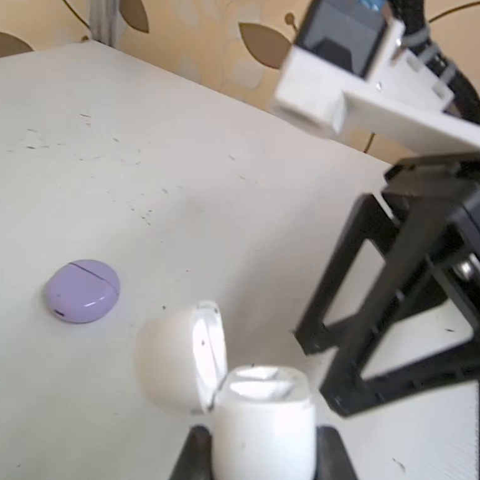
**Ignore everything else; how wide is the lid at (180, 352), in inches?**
0.8 in

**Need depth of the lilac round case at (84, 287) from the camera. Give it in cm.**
29.9 cm

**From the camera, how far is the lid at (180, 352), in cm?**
8.3 cm

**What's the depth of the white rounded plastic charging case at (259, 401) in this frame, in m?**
0.077 m

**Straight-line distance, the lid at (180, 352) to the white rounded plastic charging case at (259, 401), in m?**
0.018 m

